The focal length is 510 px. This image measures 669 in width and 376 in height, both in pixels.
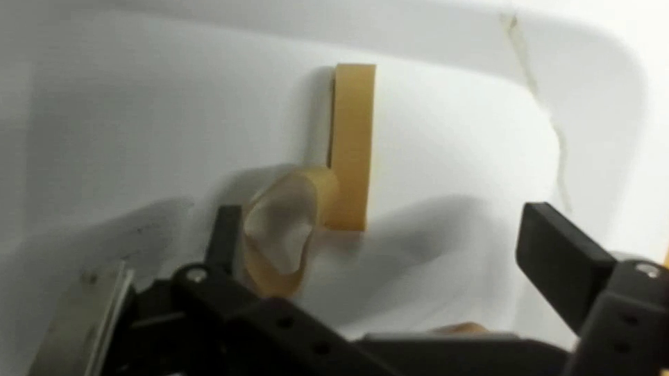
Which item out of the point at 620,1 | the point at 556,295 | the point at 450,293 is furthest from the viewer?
the point at 450,293

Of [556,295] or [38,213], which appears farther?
[38,213]

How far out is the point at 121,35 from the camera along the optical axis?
0.165m

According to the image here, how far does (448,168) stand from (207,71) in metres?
0.091

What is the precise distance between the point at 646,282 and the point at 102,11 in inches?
6.68

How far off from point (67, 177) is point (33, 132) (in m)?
0.019

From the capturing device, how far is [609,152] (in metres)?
0.185

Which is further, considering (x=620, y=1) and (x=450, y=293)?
(x=450, y=293)

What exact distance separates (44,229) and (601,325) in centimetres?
17.7

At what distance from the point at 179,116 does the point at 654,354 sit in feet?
0.478

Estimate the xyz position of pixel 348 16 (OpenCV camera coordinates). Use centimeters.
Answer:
(0.5, -5.7, 16.8)

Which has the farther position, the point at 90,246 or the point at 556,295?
the point at 90,246

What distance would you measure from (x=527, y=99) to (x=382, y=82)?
0.163 ft

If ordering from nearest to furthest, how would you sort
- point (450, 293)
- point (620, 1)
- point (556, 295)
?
point (556, 295) → point (620, 1) → point (450, 293)

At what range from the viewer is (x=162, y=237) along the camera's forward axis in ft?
0.608

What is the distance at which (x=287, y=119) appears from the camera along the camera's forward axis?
0.579 ft

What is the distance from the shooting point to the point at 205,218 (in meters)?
0.184

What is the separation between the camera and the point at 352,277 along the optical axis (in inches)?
7.64

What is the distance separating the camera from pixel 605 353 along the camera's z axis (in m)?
0.086

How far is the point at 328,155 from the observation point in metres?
0.178

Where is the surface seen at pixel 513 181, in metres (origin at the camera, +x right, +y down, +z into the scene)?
(0.063, -0.003, 0.187)

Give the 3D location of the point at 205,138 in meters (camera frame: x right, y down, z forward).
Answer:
(-0.046, -0.018, 0.176)

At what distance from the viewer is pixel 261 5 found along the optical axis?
165 millimetres
